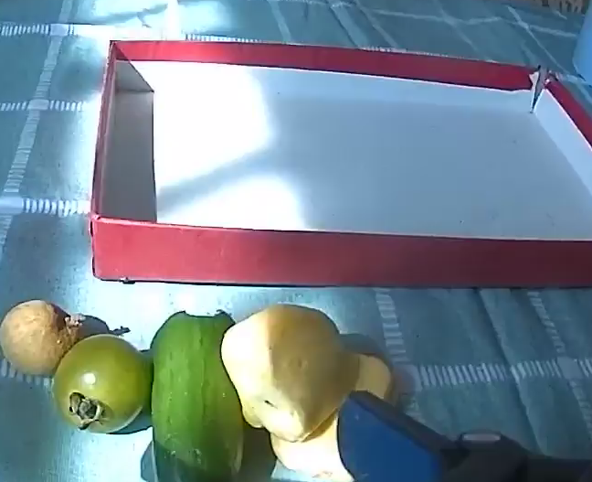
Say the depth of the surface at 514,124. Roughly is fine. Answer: Roughly 46 cm from the viewpoint.
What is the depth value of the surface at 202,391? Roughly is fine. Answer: Roughly 22 cm.
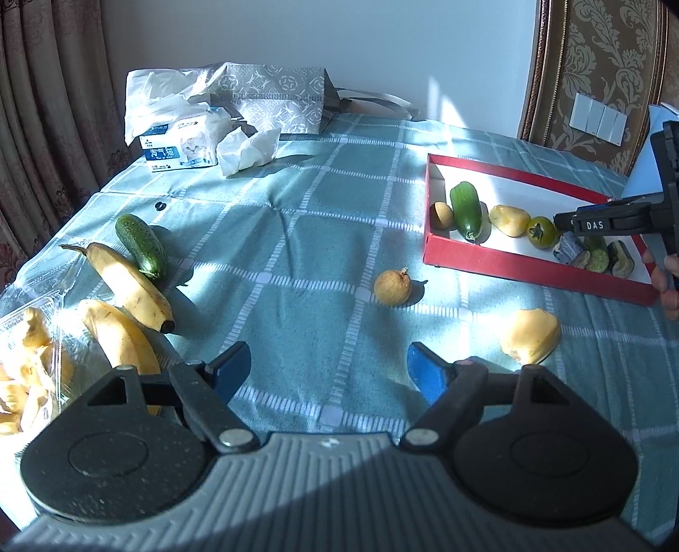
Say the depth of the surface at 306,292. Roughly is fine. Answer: Roughly 26 cm from the viewpoint.
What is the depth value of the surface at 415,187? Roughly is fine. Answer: Roughly 38 cm.
